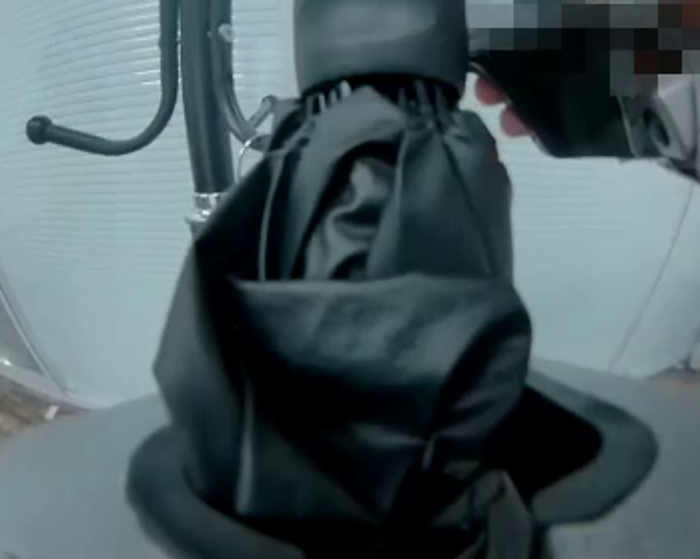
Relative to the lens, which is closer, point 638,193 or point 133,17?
point 133,17

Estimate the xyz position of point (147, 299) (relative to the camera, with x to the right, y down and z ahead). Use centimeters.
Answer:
(-55.1, 7.3, 76.9)

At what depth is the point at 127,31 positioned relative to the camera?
1.339 feet

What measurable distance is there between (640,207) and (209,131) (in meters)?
1.06

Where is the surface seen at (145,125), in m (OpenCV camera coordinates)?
(-0.438, -0.300, 0.519)

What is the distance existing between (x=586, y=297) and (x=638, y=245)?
0.24 metres

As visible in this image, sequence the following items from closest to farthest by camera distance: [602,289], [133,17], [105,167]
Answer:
1. [133,17]
2. [105,167]
3. [602,289]

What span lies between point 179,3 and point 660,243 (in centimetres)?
129.4

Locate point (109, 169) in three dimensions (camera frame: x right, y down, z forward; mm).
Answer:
(-557, -223, 569)

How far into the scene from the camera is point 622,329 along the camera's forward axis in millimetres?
927

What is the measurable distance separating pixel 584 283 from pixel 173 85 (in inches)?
41.02

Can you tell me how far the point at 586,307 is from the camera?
2.722ft

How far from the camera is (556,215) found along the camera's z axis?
64.4 centimetres

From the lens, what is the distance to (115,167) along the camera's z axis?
1.861 feet

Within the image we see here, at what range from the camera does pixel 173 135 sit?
0.53 meters

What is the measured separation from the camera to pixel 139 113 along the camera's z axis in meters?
0.51

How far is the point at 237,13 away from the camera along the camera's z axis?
403 millimetres

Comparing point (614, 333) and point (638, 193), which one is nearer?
point (638, 193)

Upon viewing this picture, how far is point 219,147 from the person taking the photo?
0.640 feet

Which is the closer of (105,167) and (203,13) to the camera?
(203,13)

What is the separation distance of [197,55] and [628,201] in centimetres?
100.6

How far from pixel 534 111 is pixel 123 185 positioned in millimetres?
785

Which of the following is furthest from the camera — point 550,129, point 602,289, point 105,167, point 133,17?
point 602,289
